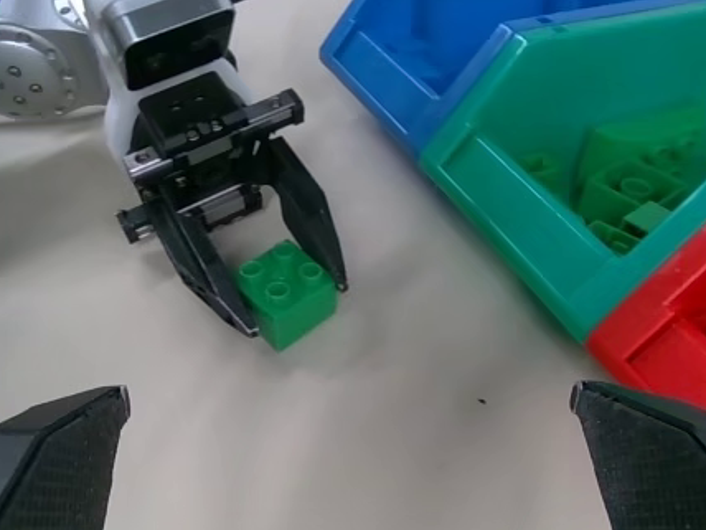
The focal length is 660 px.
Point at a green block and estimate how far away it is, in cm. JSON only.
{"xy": [286, 289], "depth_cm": 24.7}
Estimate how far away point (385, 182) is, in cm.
34.2
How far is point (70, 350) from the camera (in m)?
0.266
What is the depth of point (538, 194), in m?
0.251
